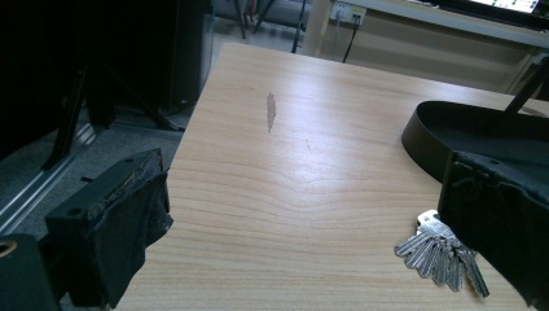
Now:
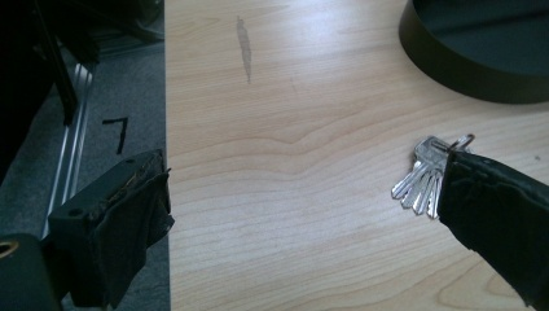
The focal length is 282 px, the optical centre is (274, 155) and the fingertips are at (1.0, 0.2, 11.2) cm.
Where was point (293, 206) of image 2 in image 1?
[291, 233]
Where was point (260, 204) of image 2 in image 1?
[257, 221]
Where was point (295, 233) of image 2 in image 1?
[290, 258]
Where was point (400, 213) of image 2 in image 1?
[404, 270]
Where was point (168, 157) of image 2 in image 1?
[175, 158]
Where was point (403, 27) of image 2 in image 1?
[405, 135]
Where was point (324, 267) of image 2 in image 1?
[316, 301]
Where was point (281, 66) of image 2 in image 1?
[299, 130]
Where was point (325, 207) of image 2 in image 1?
[325, 243]
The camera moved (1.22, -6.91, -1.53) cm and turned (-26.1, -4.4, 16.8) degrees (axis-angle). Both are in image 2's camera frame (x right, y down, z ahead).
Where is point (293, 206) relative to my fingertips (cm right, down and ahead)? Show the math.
Same point in image 1: (291, 233)
Lens distortion: small
With the camera's turn undone = (291, 233) rotated by (26.1, 4.4, -16.8) degrees = (315, 92)
Disparity in y = 92 - 206 = -114 px
Pixels from centre = 92 - 155 = -63 px
Depth = (focal length × move down - pixels from centre × move ahead) / disparity = (282 × (-6.91) - (-63) × (-1.53)) / (-114) = (-1948.62 - 96.39) / (-114) = -2045.01 / (-114) = 17.9 cm
Right of the camera = (x - centre x) × depth / focal length = (293 - 274) × 17.9 / 282 = 1.2 cm
Down from the camera = (y - centre y) × depth / focal length = (206 - 155) × 17.9 / 282 = 3.2 cm
Offset = (right, down, depth) - fingertips = (1.2, 3.2, 17.9) - (1.0, 0.2, 11.2) = (0.2, 3.0, 6.7) cm
Is that point where the fingertips would close? no
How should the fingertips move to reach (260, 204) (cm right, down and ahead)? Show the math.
Same point in image 1: (257, 221)
Lens distortion: small
With the camera's turn undone = (257, 221) rotated by (26.1, 4.4, -16.8) degrees = (279, 91)
Disparity in y = 91 - 204 = -113 px
Pixels from centre = 91 - 155 = -64 px
Depth = (focal length × move down - pixels from centre × move ahead) / disparity = (282 × (-6.91) - (-64) × (-1.53)) / (-113) = (-1948.62 - 97.92) / (-113) = -2046.54 / (-113) = 18.1 cm
Right of the camera = (x - centre x) × depth / focal length = (260 - 274) × 18.1 / 282 = -0.9 cm
Down from the camera = (y - centre y) × depth / focal length = (204 - 155) × 18.1 / 282 = 3.1 cm
Offset = (right, down, depth) - fingertips = (-0.9, 3.1, 18.1) - (1.0, 0.2, 11.2) = (-1.9, 2.9, 6.9) cm
Is that point where the fingertips would close? no
